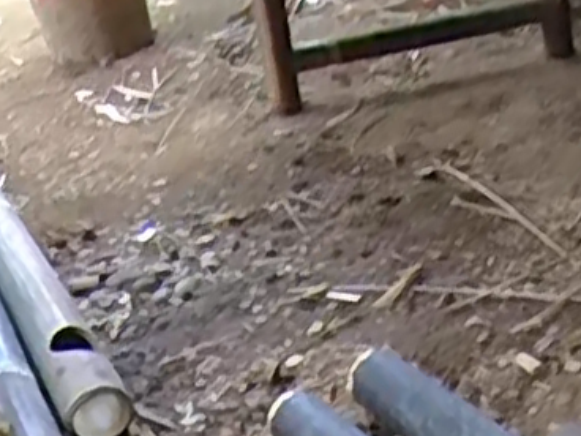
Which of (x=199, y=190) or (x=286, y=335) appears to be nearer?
(x=286, y=335)

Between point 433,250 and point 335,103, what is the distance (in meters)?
0.596

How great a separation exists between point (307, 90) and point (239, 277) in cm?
62.4

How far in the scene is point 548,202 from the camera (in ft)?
4.392

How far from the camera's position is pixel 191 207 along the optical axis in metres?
1.465

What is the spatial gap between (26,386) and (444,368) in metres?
0.429

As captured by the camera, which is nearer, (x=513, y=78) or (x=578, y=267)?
(x=578, y=267)

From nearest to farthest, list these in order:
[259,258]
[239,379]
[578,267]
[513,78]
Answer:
1. [239,379]
2. [578,267]
3. [259,258]
4. [513,78]

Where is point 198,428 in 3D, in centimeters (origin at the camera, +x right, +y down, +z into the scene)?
(-9.3, 21.2, 100.3)

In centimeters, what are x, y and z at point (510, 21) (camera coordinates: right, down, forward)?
(38.9, -34.7, 178.8)

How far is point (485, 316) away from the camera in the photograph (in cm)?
112.4

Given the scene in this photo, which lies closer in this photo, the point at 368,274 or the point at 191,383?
the point at 191,383

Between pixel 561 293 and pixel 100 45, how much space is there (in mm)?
1329

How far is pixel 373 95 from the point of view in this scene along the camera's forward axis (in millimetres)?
1787

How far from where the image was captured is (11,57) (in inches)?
90.56

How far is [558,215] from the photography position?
131.8cm

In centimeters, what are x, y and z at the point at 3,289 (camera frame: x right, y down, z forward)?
(-33.6, 8.4, 117.1)

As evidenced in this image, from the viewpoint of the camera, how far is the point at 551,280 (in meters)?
1.179

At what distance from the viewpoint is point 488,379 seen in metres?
1.021

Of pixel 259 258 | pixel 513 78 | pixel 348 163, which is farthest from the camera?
pixel 513 78

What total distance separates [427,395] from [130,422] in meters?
0.296

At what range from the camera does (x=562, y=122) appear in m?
1.539

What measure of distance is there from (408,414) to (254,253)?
48.3cm
